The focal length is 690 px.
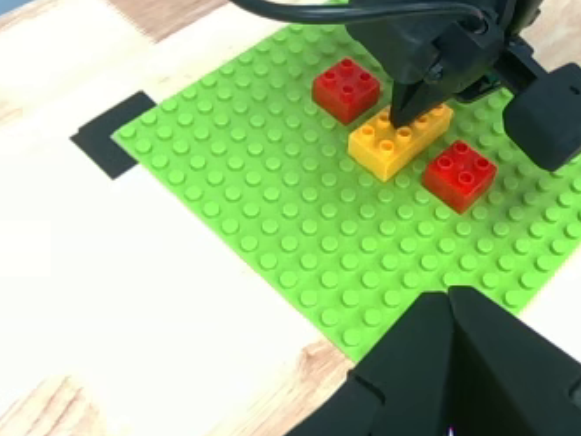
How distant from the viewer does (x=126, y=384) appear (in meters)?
0.35

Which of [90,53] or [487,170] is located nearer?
[487,170]

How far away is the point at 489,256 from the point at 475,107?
11.7 cm

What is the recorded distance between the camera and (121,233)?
0.40 meters

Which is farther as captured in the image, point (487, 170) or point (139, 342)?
point (487, 170)

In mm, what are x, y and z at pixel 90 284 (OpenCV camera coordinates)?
(-105, 35, 385)

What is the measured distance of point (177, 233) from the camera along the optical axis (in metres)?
0.40

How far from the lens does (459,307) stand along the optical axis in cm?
9.4

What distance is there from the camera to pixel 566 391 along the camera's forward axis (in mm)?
67

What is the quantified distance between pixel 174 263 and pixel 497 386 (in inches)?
13.06

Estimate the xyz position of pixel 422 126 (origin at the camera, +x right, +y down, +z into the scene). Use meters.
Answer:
(0.082, -0.056, 0.420)

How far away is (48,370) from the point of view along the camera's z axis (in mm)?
360

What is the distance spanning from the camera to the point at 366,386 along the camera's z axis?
71 mm

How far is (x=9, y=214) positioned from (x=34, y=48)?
137mm

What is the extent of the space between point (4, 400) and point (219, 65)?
246mm

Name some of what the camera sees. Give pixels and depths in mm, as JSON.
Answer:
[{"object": "baseplate", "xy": [266, 175], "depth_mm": 425}]

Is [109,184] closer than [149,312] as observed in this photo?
No

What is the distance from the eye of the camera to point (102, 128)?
1.466ft
